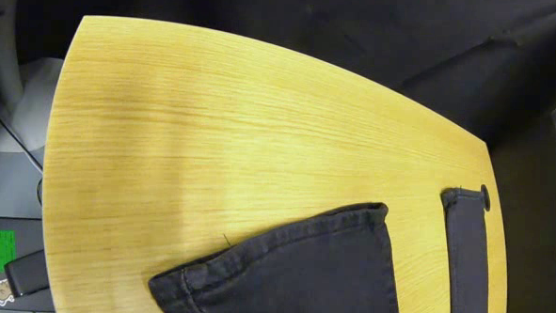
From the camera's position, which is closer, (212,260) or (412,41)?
(212,260)

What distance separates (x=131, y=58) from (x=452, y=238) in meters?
0.403

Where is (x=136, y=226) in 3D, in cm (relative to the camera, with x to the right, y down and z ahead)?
(-7.4, 3.7, 14.0)

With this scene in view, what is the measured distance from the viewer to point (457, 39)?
54.1cm

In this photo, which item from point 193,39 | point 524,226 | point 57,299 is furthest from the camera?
point 524,226

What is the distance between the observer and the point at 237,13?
0.805 m

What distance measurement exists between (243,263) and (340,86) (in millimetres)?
213

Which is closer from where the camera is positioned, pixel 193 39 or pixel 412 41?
pixel 193 39

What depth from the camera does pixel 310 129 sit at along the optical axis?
241 millimetres

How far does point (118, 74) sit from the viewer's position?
0.539ft

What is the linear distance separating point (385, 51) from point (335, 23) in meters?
0.147

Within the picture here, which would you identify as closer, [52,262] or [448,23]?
[52,262]

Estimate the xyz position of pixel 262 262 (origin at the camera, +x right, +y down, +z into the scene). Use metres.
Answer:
(-0.009, 0.071, 0.167)

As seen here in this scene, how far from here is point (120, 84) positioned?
0.164 m

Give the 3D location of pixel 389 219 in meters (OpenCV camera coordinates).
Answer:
(0.106, 0.063, 0.264)

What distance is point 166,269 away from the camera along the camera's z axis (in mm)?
140

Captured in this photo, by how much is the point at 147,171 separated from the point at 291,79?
15.0 centimetres

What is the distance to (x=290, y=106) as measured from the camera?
23.7 cm

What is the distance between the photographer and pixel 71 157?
13.2cm

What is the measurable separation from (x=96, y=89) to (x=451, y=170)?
43.6 centimetres

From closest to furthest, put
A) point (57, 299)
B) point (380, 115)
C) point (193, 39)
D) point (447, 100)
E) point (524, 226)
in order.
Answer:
point (57, 299), point (193, 39), point (380, 115), point (524, 226), point (447, 100)

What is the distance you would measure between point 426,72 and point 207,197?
26.51 inches

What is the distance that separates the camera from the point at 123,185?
145 mm
